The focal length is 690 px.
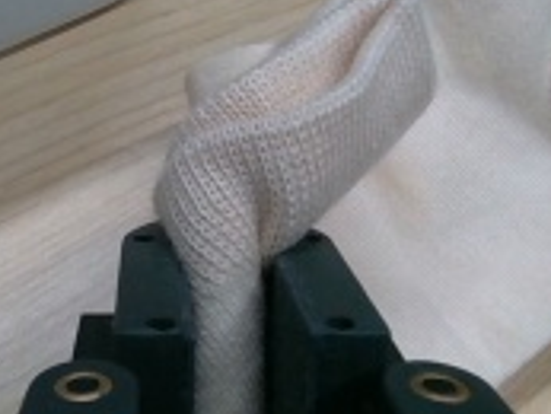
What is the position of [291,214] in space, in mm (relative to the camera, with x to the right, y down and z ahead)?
(2, 1, 96)

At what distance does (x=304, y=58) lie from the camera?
3.96 inches

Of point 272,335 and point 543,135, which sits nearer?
point 272,335

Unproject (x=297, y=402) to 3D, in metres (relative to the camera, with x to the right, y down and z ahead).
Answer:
(0.002, 0.023, 0.082)

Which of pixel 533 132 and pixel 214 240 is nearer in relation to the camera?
pixel 214 240

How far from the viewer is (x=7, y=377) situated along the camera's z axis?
12.3 centimetres

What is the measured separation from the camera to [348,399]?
7.8cm

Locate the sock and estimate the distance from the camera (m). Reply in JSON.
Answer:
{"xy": [501, 176], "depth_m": 0.158}

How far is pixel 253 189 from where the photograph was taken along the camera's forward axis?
3.70 inches

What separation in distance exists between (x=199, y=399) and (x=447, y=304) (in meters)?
0.06

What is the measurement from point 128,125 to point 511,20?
0.09m

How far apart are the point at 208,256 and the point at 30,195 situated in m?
0.07

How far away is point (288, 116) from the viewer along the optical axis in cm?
9.4

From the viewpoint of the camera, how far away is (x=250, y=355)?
0.09m

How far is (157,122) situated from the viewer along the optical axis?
168 mm

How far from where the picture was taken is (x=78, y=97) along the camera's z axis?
166mm

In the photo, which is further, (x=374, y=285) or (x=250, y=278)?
(x=374, y=285)
